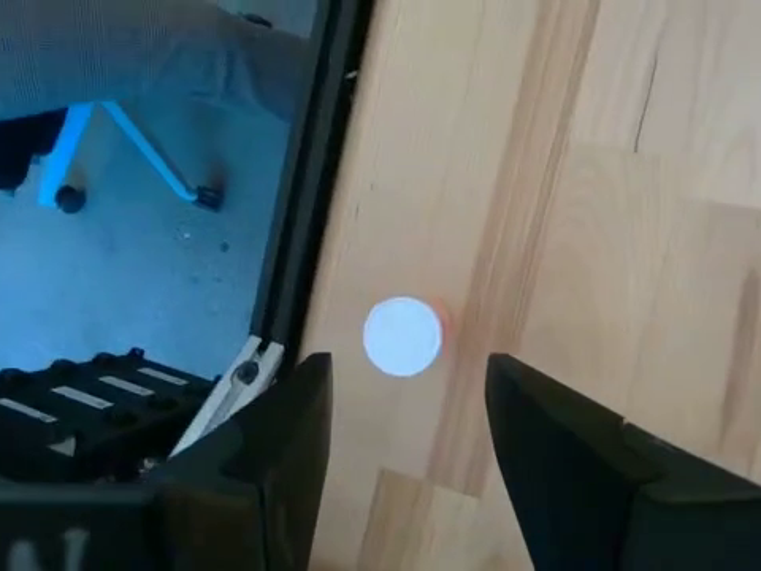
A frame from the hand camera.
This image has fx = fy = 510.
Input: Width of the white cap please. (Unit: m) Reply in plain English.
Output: About 0.026 m.
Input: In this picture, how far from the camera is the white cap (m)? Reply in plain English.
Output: About 0.171 m from the camera.
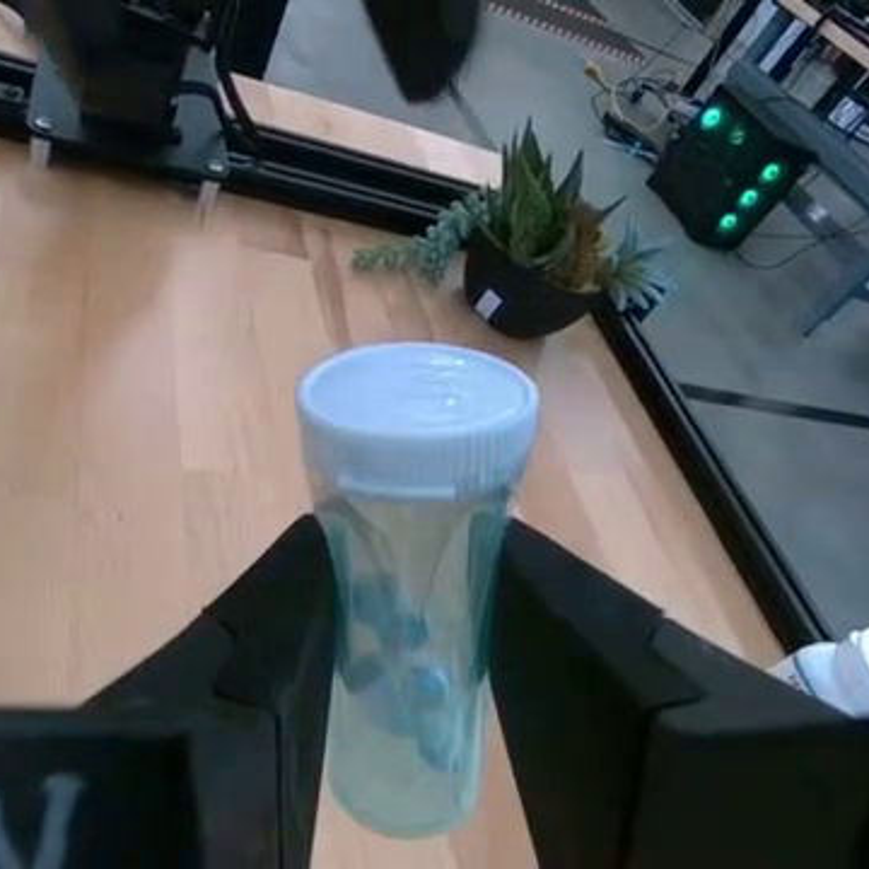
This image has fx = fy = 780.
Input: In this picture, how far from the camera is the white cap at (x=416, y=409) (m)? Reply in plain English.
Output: About 0.083 m from the camera.
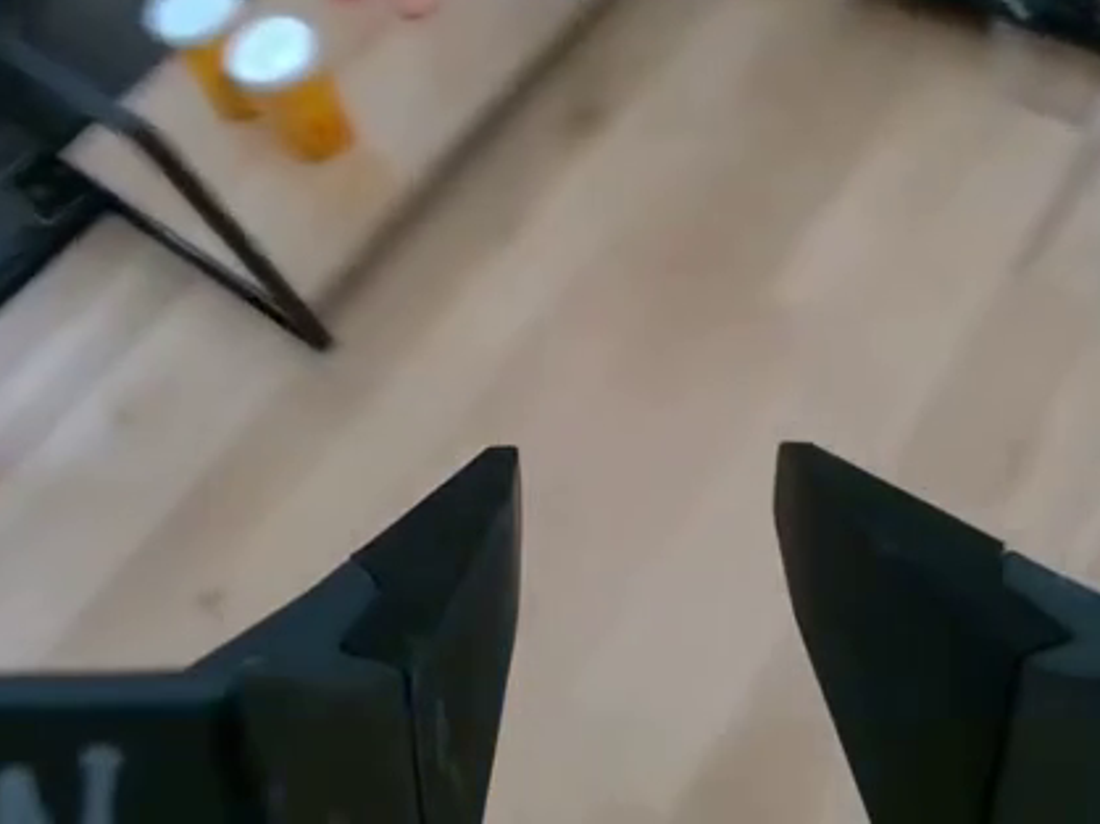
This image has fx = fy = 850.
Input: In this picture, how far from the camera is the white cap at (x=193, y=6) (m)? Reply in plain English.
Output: About 0.430 m from the camera.
